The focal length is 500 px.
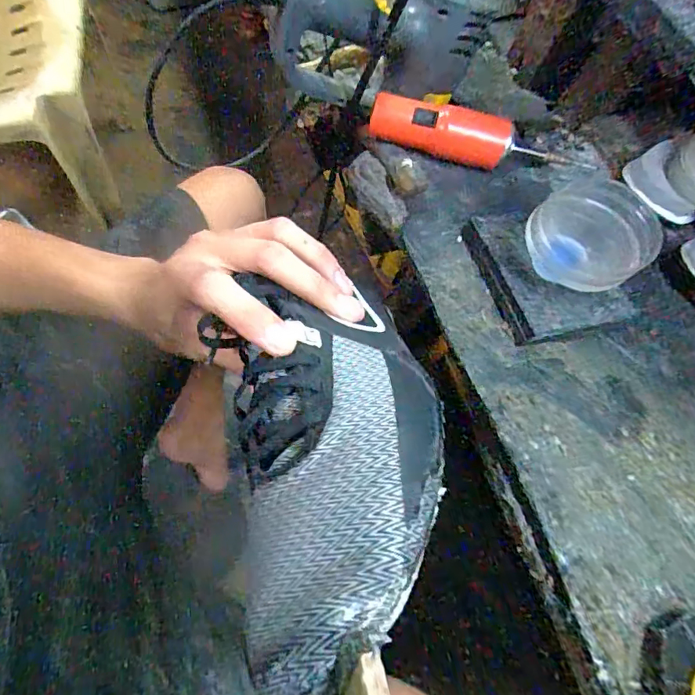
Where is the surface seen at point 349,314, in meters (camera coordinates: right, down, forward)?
(-0.001, -0.020, 0.263)

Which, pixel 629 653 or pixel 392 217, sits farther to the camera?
pixel 392 217

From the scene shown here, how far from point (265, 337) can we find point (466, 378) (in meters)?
0.210

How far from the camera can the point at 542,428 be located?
394 mm

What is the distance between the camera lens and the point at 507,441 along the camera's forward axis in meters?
0.388

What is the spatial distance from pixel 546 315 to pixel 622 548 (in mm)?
156

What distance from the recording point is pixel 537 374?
40.9 centimetres

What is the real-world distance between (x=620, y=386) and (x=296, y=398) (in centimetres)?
29.7

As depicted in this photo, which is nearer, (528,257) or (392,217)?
(528,257)

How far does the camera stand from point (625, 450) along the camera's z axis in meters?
0.401

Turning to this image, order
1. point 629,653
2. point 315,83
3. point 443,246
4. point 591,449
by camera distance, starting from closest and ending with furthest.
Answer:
point 629,653, point 591,449, point 443,246, point 315,83

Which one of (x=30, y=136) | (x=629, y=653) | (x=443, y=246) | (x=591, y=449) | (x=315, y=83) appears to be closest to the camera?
(x=629, y=653)

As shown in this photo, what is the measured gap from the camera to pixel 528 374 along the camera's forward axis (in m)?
0.408

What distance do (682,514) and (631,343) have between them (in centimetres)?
11.9

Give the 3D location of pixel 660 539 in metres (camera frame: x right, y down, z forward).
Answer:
(0.197, 0.117, 0.386)

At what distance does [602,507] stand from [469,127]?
0.306m

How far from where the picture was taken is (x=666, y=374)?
43.1 centimetres

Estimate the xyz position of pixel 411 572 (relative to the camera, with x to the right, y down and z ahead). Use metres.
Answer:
(0.017, 0.064, 0.167)

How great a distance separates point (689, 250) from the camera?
1.439 feet

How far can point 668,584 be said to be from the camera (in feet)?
1.234

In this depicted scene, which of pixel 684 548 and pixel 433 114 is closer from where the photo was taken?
pixel 684 548

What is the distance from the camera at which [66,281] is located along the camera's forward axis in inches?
12.55

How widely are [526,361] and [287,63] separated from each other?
0.351m
